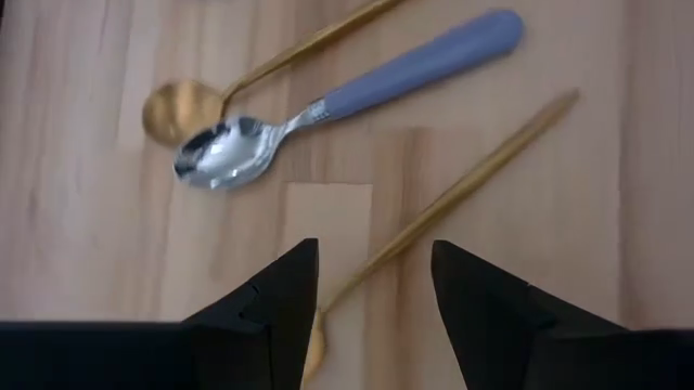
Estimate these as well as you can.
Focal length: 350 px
Operator: Imagine a barrier running down the right edge of the frame. Which would be nearer to it sideways, the gold spoon at [184, 107] or the pale lavender handle?
A. the pale lavender handle
B. the gold spoon
Robot: A. the pale lavender handle
Operator: Supposing the image were spun a quarter turn four times, would the silver lilac-handled spoon at [225, 156] lie to the left or right of the pale lavender handle?
A. left
B. right
Robot: A. left
Operator: If this photo were flipped top-to-bottom, on which side of centre would the silver lilac-handled spoon at [225, 156] be: left or right?
A. left
B. right
Robot: A. left
Operator: In a y-up frame laid over the photo, is the y component of the offset vector from the silver lilac-handled spoon at [225, 156] toward the pale lavender handle negative or positive?
A. negative
B. positive
Robot: B. positive
